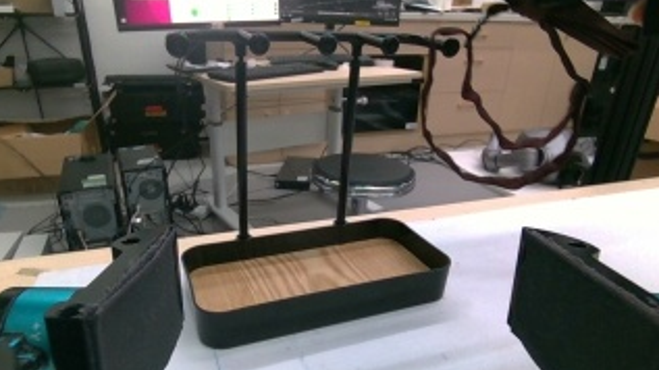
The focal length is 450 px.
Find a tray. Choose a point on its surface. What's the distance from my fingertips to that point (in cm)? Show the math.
Where the fingertips would meet: pixel (340, 260), depth ≈ 11.4 cm
Tray: pixel (319, 302), depth ≈ 32.3 cm
Forward = object depth - fingertip depth = 32.3 - 11.4 = 20.9 cm
Right of the fingertips ≈ 0.3 cm
Down from the fingertips ≈ 4.4 cm
Straight-line distance = √(forward² + right² + down²) = √(20.9² + 0.3² + 4.4²) = 21.4 cm
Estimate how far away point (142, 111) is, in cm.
258.9
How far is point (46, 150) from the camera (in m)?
2.230
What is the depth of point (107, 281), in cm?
7.6
